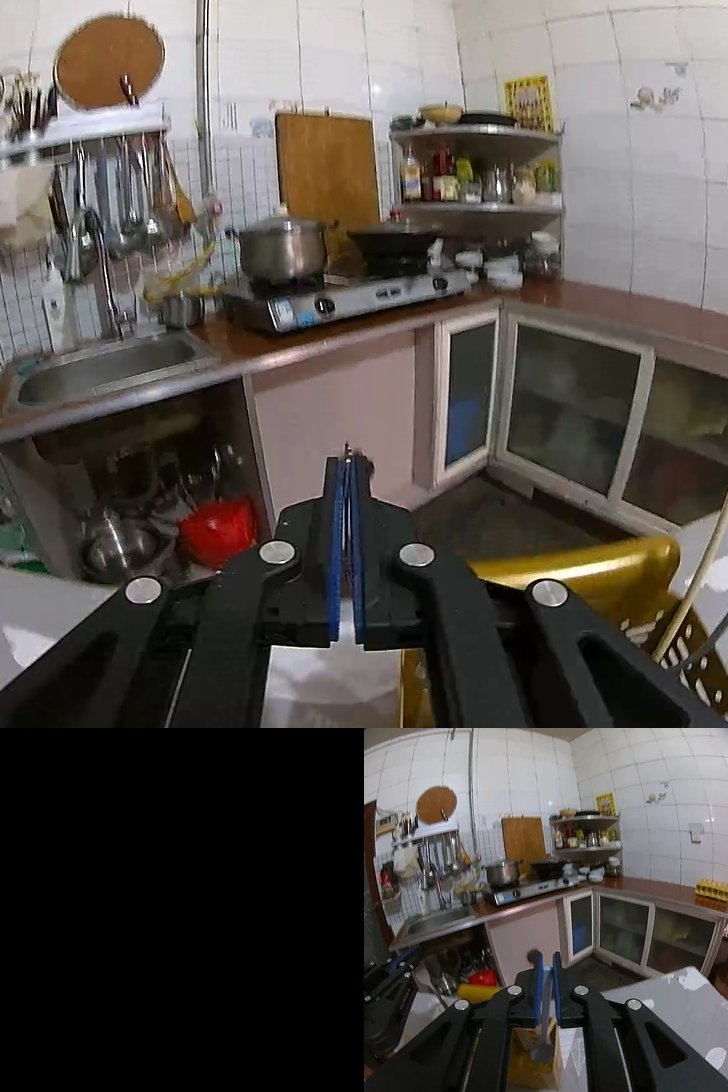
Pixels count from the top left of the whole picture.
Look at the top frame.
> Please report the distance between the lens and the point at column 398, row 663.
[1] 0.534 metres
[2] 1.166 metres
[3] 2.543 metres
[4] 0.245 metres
4
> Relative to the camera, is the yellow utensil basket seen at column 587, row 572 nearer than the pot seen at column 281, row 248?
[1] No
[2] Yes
2
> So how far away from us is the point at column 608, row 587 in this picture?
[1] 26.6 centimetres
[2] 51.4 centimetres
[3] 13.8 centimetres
3
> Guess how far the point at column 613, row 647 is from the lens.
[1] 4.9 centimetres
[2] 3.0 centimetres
1
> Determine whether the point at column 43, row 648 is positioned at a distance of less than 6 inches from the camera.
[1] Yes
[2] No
2
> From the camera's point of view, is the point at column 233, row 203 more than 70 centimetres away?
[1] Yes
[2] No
1
